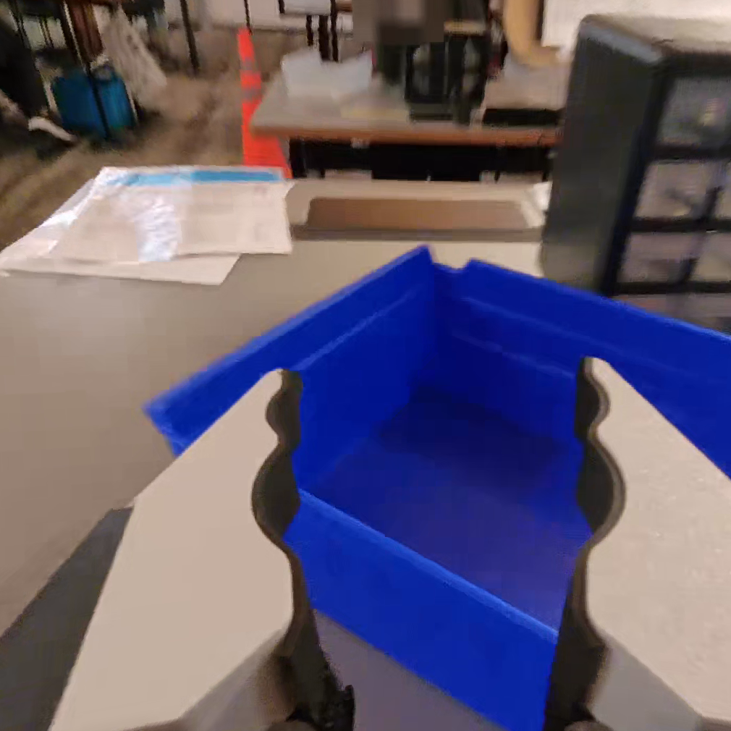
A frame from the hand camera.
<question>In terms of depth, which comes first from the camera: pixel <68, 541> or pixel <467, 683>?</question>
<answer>pixel <467, 683></answer>
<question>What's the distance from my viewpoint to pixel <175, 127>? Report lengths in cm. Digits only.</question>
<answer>444.3</answer>
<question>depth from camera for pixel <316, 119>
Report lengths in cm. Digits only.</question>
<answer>188.5</answer>
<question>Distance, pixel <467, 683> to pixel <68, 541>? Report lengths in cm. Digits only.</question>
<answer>22.6</answer>
